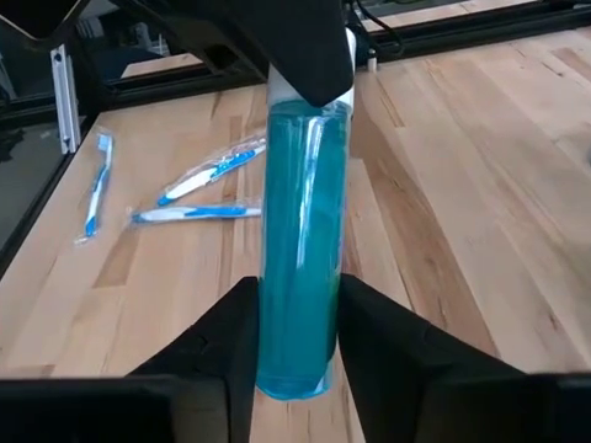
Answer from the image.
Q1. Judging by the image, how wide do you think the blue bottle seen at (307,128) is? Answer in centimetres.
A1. The blue bottle seen at (307,128): about 1.9 centimetres.

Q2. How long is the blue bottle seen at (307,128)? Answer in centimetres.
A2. Roughly 6.7 centimetres.

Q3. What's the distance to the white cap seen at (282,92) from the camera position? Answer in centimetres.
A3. Maybe 9.4 centimetres.

